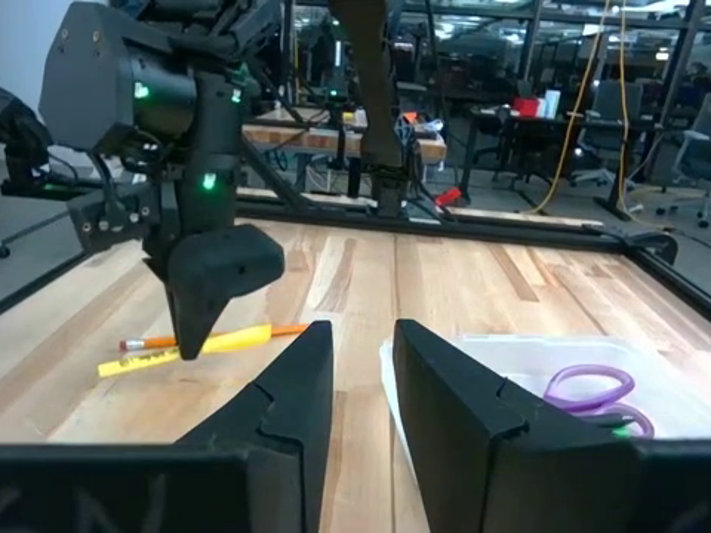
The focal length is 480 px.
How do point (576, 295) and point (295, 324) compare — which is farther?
point (576, 295)

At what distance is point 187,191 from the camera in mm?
310

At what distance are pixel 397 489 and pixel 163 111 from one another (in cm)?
26.2

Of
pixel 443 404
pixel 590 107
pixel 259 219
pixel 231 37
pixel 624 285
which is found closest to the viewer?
pixel 443 404

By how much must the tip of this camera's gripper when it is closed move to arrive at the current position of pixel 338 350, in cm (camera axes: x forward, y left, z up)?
(32.3, 2.0, -5.7)

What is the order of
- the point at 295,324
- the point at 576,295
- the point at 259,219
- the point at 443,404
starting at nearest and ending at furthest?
the point at 443,404, the point at 295,324, the point at 576,295, the point at 259,219

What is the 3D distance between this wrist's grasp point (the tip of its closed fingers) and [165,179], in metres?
0.245

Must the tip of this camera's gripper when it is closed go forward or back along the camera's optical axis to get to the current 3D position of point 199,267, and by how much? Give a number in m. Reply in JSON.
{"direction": "forward", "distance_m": 0.160}

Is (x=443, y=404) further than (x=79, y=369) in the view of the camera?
No

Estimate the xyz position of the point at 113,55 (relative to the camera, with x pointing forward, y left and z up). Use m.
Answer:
(0.232, 0.121, 0.106)

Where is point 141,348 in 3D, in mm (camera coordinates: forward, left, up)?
(404, 184, -71)

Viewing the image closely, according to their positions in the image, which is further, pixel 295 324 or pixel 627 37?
pixel 627 37

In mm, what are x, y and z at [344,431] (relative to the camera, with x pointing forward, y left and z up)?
(335, 8, -114)

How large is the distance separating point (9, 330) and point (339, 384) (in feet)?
0.972

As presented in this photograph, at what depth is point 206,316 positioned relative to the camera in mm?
342

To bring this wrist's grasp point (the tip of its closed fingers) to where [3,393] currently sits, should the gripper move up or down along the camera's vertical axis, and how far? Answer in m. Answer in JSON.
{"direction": "down", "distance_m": 0.074}

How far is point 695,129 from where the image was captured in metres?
3.560

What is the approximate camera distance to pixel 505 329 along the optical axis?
1.642ft

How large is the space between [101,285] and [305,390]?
1.672 feet

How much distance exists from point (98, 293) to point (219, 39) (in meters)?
0.320

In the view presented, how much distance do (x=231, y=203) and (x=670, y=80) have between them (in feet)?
14.499

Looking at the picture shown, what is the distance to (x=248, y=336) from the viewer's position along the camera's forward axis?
1.385 feet

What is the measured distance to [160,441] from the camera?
0.308 meters

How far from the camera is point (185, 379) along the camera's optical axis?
37.0 cm

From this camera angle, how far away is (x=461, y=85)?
3874 mm

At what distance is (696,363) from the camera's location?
1.537 ft

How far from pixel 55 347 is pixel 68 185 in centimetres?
51.9
